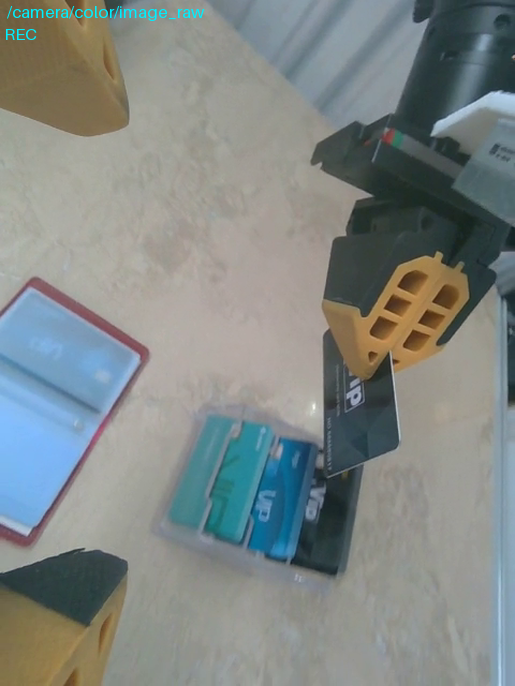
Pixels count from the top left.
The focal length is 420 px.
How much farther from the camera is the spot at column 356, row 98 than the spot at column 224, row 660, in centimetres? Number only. 38.7
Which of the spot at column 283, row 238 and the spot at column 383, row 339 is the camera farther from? spot at column 283, row 238
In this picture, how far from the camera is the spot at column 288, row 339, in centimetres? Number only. 44.5
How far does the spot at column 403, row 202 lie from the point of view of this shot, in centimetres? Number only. 17.2
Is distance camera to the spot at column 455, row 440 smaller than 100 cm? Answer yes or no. Yes.
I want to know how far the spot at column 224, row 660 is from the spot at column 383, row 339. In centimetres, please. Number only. 26.7
